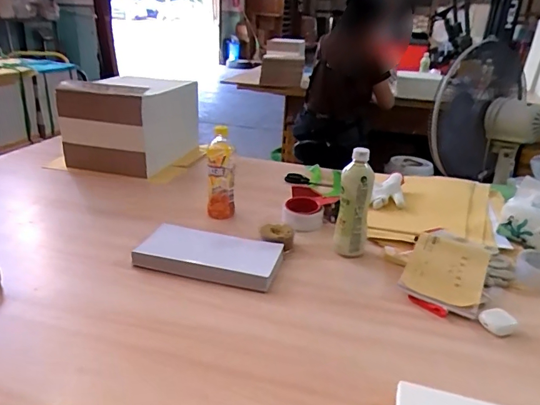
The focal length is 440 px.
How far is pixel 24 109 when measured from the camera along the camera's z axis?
2.358 meters

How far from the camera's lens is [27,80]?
7.437 ft

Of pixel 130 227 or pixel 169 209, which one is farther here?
pixel 169 209

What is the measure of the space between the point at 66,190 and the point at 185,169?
0.334 metres

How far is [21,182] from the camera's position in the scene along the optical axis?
122.4cm

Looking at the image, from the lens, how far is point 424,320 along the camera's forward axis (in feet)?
2.352

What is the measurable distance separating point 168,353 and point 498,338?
49.9cm

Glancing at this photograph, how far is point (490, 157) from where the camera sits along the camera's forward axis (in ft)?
4.449

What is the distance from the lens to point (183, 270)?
80.7 centimetres

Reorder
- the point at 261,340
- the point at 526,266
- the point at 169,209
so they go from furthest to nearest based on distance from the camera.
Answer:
1. the point at 169,209
2. the point at 526,266
3. the point at 261,340

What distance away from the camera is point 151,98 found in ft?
4.091

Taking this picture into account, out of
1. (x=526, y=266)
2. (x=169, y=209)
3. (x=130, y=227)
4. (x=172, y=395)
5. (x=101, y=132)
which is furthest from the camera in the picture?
(x=101, y=132)

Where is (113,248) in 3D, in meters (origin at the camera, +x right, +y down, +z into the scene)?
(-0.312, 0.092, 0.885)

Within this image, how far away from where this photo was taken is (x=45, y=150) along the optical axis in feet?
4.857

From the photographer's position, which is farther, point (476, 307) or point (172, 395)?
point (476, 307)

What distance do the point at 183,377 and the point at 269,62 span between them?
241.6cm

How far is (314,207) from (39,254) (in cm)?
58.4

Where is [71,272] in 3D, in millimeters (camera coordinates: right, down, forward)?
(-363, 128, 813)

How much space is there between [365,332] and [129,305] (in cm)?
38.2

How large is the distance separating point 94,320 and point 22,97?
2.110m

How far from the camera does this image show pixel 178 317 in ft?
2.318

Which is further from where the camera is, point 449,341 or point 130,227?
point 130,227

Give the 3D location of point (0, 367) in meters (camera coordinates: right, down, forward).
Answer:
(-0.359, 0.220, 0.593)
